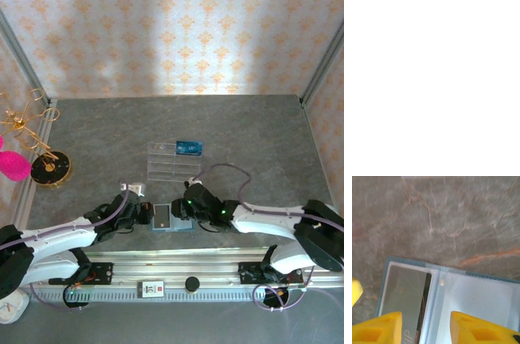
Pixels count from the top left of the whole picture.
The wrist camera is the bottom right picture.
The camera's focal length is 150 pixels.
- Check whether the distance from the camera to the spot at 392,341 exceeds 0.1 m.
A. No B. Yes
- A
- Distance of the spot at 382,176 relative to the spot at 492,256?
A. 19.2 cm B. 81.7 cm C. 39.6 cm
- A
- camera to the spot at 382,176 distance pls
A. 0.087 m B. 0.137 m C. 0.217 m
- C
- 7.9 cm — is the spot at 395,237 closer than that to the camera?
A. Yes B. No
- B
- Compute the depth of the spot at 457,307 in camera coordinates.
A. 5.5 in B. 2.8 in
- A
